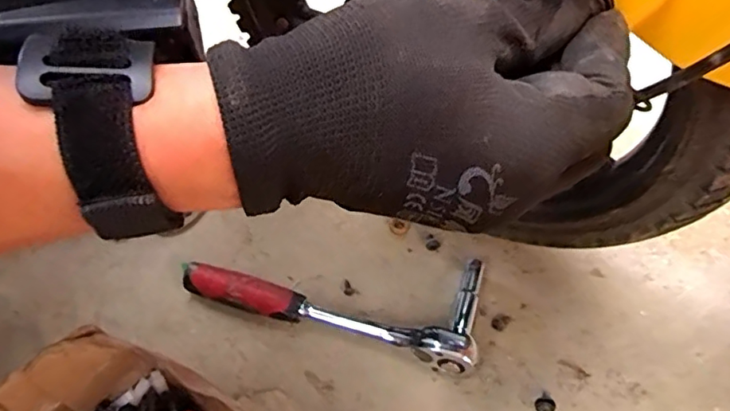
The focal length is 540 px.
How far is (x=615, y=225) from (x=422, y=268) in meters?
0.178

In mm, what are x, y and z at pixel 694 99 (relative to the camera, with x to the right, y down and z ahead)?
(158, -51, 259)

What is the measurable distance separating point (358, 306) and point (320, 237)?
0.075 meters

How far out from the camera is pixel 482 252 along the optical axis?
49.8 cm

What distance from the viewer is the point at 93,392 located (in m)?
0.387

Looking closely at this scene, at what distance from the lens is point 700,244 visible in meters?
0.498

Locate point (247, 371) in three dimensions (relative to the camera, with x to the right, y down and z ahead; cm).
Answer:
(-9.4, 13.4, 43.6)

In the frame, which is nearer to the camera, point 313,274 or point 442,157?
point 442,157

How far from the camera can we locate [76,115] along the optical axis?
15.0 centimetres

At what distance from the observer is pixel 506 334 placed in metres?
0.454

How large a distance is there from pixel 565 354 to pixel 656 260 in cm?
13.2

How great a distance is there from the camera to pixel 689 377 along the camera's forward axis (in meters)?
0.434

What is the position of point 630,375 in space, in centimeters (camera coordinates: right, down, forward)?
(21.3, 13.6, 43.5)

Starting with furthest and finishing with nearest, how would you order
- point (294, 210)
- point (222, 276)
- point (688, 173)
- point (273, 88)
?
point (294, 210) → point (222, 276) → point (688, 173) → point (273, 88)

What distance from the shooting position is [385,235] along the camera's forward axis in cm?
50.4

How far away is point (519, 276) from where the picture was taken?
1.597 ft

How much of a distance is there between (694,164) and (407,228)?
0.856 feet

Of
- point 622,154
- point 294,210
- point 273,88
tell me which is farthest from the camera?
point 294,210

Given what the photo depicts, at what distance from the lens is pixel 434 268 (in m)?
0.489

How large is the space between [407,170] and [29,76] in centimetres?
11.0

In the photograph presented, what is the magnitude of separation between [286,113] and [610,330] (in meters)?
0.401

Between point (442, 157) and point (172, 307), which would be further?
point (172, 307)
